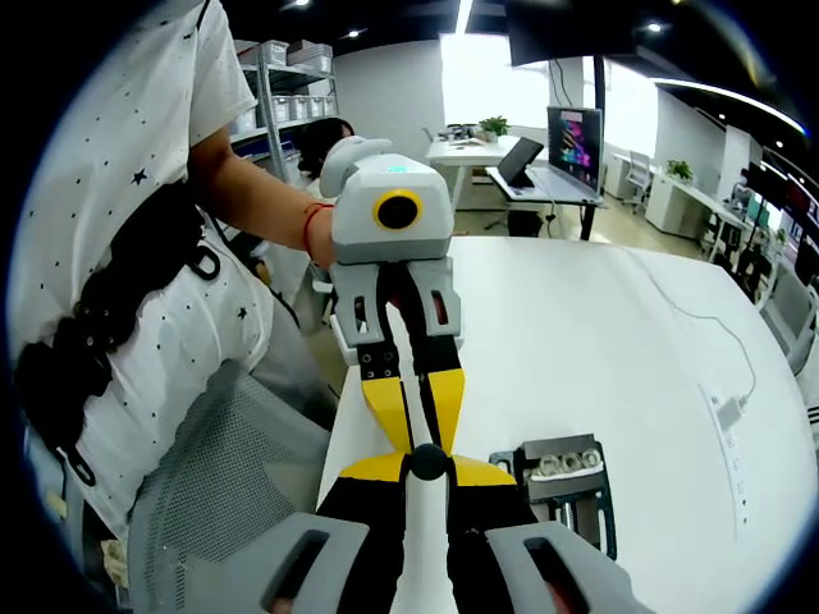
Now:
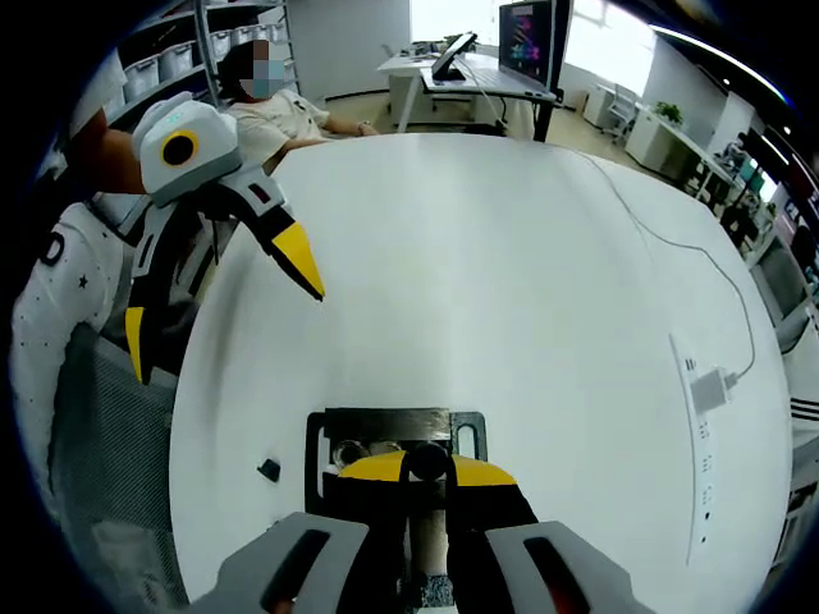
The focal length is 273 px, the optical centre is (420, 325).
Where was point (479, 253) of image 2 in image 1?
[574, 341]
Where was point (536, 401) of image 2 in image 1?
[622, 431]
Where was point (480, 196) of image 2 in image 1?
[565, 296]
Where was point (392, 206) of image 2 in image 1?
[507, 304]
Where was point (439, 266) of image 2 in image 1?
[552, 351]
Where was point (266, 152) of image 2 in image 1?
hidden
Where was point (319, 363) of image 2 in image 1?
[486, 419]
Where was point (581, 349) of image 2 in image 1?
[643, 398]
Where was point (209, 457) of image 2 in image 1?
hidden
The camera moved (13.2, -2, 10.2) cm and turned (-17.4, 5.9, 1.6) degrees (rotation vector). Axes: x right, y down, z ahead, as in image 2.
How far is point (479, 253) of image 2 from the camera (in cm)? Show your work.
In image 1: (574, 341)
Lens distortion: too large to triangulate
Depth ≈ 27.3 cm
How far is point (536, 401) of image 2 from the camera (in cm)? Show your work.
In image 1: (622, 431)
Lens distortion: too large to triangulate
Depth ≈ 20.1 cm
